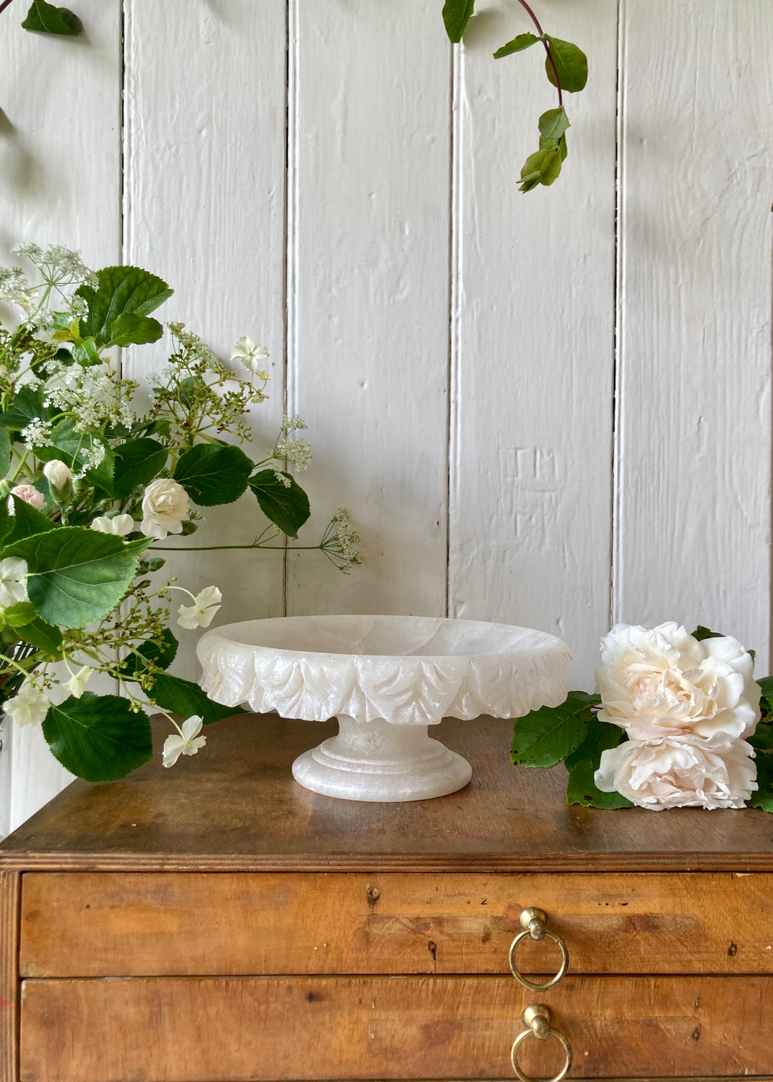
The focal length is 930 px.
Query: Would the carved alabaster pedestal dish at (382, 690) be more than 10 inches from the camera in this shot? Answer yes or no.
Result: Yes.
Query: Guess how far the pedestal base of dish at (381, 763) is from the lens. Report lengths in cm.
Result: Depth: 61.1 centimetres.
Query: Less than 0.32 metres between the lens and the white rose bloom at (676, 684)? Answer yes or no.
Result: No.
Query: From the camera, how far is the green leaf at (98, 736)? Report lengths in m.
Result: That's 0.605 metres.
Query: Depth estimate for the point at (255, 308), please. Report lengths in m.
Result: That's 0.846 metres.
